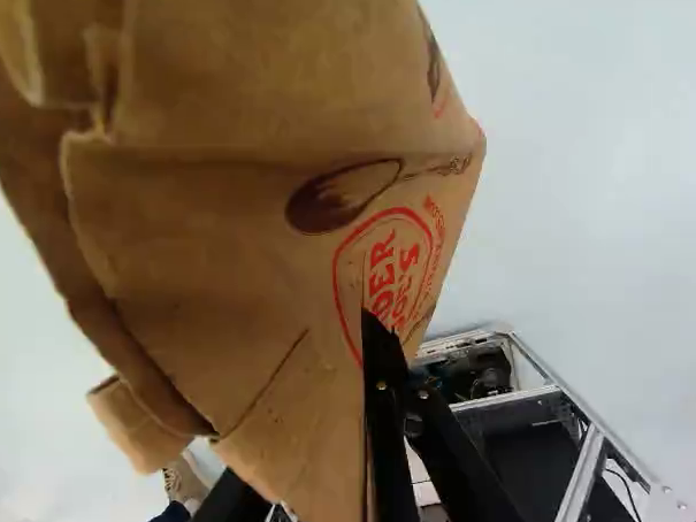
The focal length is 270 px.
From where the picture was taken, the point at (632, 196) is about 0.67 m away.
From the look of it, the point at (521, 51) is 0.65 m from the camera.
Looking through the camera, the point at (276, 490) is about 0.08 m away.
From where the picture was taken, the point at (548, 100) is about 0.66 m away.
The point at (553, 145) sits 0.67 m from the camera.
